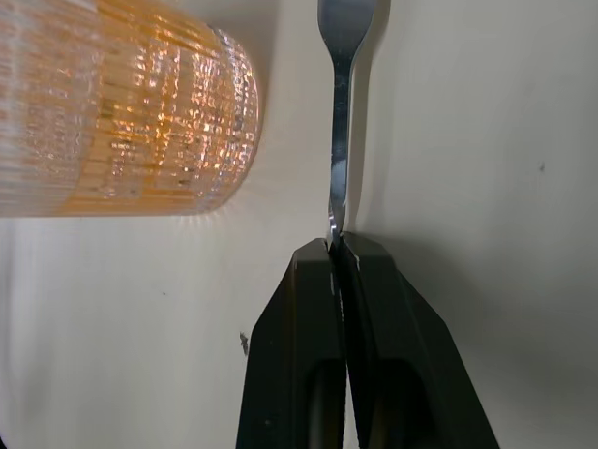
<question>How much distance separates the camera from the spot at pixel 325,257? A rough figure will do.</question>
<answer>Roughly 0.09 metres.</answer>
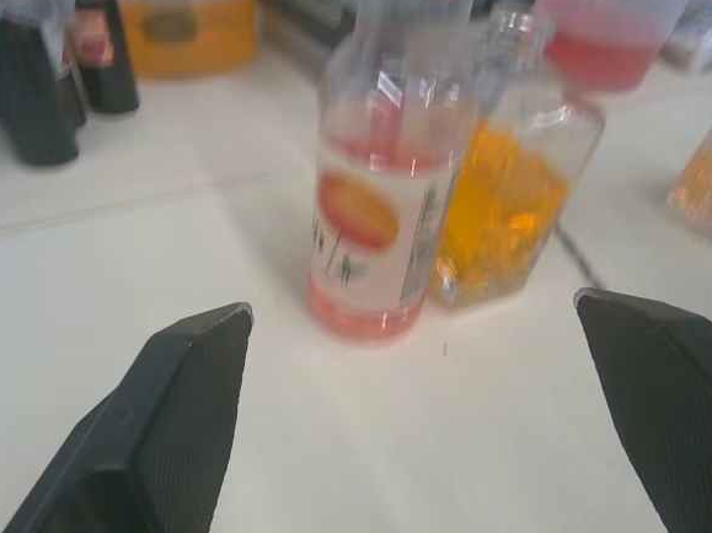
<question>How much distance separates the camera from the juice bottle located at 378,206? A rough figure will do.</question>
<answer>Roughly 0.19 metres.</answer>
